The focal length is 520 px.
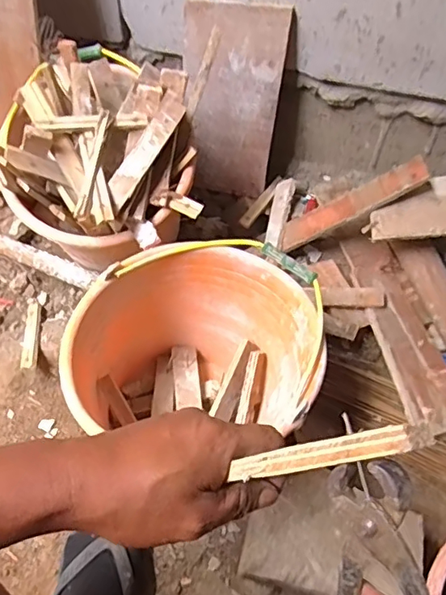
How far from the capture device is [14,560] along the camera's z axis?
69.1cm

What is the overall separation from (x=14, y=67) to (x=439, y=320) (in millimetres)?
810

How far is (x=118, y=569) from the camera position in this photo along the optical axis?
2.080 ft

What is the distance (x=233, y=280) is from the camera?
0.72 m

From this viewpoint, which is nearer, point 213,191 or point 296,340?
point 296,340

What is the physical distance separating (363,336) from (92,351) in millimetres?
487

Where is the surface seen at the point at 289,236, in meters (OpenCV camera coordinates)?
(0.117, -0.106, 0.944)

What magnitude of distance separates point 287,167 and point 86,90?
0.47 m

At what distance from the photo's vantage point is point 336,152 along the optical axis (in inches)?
40.61

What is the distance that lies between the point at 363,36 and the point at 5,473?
832 millimetres

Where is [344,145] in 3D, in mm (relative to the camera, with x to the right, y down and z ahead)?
(225, -281, 1016)

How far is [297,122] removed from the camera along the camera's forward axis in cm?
100.7

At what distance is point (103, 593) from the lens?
0.62m

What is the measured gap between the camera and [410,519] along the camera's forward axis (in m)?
0.66

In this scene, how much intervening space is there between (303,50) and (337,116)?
0.14 metres

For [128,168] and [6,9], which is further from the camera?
[6,9]

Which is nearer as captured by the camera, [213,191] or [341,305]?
[341,305]

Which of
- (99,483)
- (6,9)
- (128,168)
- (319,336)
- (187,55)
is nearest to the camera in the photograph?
(99,483)

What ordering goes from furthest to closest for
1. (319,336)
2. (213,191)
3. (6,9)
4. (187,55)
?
(213,191) > (187,55) > (6,9) > (319,336)

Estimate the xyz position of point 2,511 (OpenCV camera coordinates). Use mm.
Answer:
(-104, 100, 230)

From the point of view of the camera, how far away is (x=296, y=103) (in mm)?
979

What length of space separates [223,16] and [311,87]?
19.5 cm

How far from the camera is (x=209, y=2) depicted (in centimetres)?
83.3
